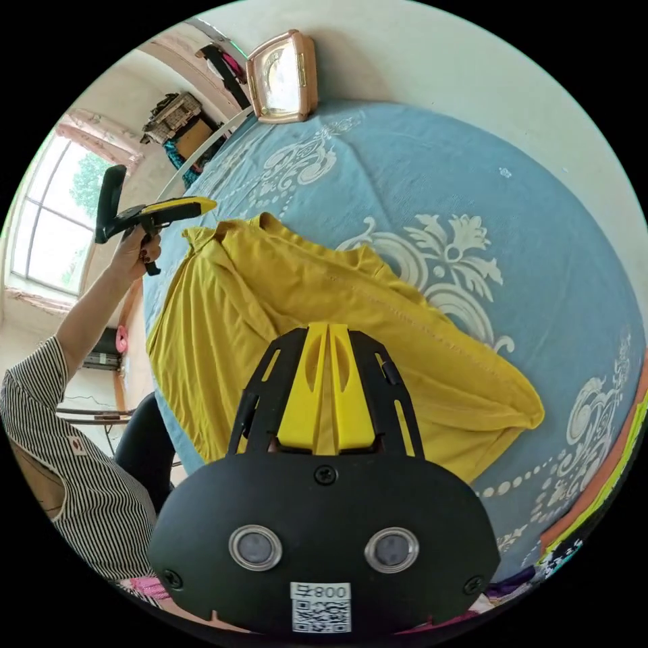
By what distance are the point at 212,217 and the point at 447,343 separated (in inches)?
23.29

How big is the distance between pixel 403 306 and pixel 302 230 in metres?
0.200

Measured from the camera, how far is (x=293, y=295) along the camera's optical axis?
0.822 ft

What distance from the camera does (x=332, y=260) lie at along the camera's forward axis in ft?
0.777

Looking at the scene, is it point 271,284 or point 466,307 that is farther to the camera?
point 271,284

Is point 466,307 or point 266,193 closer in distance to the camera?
point 466,307

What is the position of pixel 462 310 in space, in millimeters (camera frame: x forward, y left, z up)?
(179, -151, 21)

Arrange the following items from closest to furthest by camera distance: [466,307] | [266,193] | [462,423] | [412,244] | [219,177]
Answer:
[462,423] < [466,307] < [412,244] < [266,193] < [219,177]

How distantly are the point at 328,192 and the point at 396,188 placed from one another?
114 mm

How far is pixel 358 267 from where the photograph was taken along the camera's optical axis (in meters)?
0.218

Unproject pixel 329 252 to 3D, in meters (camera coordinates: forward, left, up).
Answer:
(0.247, -0.004, 0.104)

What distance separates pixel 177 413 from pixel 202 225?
0.488 metres

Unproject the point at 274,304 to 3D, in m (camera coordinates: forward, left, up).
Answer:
(0.259, 0.074, 0.035)

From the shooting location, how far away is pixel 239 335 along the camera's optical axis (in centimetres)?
27.4

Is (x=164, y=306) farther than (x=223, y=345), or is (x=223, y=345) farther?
(x=164, y=306)

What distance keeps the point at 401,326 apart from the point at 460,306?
0.244ft

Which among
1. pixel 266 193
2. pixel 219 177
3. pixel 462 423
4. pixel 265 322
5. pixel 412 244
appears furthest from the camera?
pixel 219 177

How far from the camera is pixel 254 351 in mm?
258

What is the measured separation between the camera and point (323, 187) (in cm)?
28.0

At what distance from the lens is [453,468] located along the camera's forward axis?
0.140 meters

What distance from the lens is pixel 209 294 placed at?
0.317 m

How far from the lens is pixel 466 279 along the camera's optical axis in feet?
0.590

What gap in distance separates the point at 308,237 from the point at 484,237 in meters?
0.251
